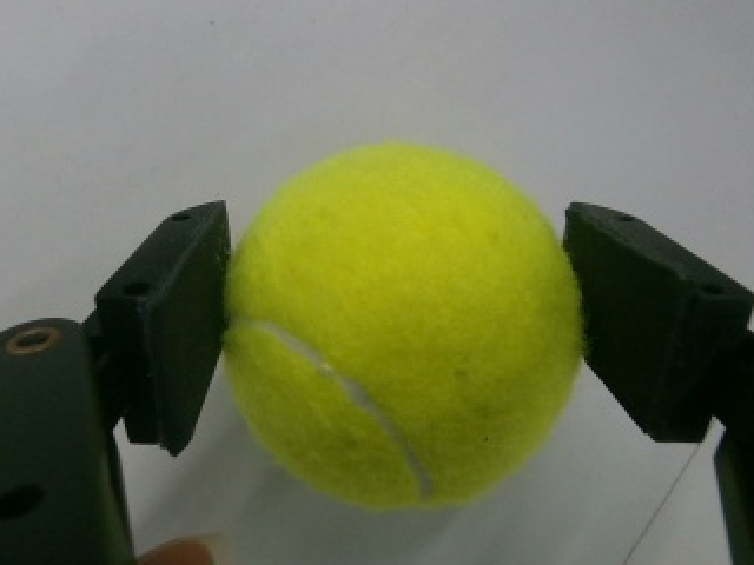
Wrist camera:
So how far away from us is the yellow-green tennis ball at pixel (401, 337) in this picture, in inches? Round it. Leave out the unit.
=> 3
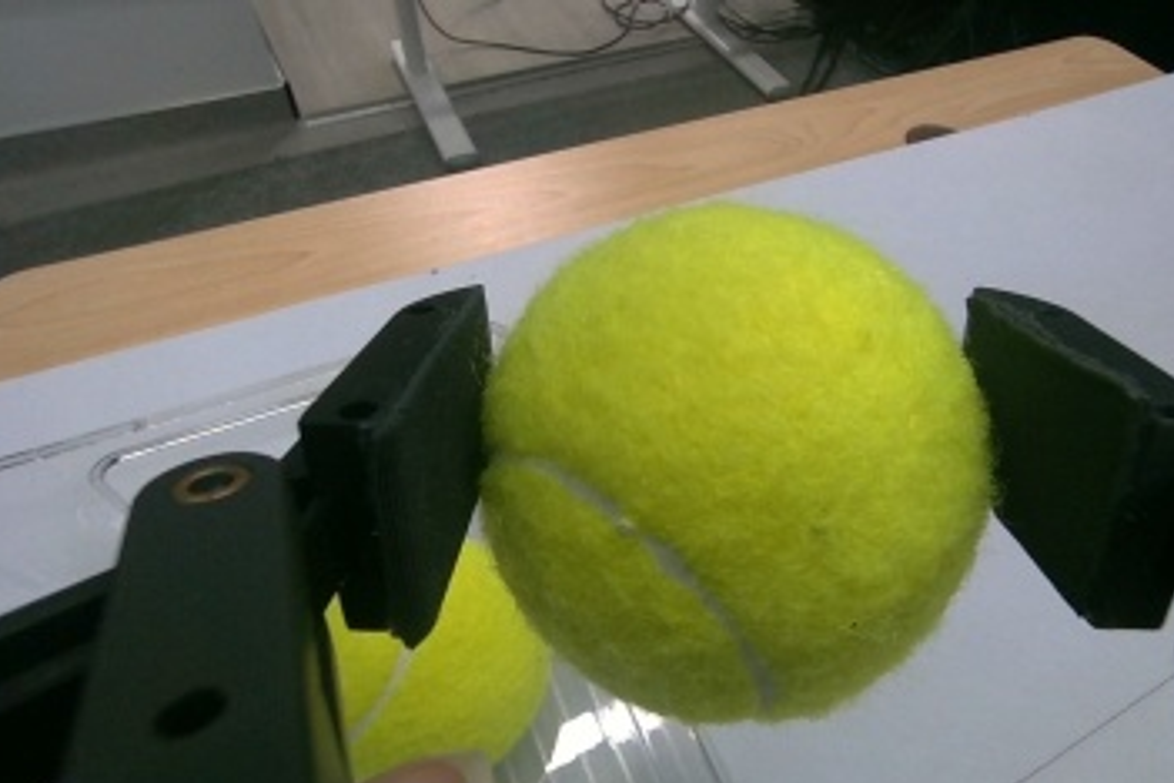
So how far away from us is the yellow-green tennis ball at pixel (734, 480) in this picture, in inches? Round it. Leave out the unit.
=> 3
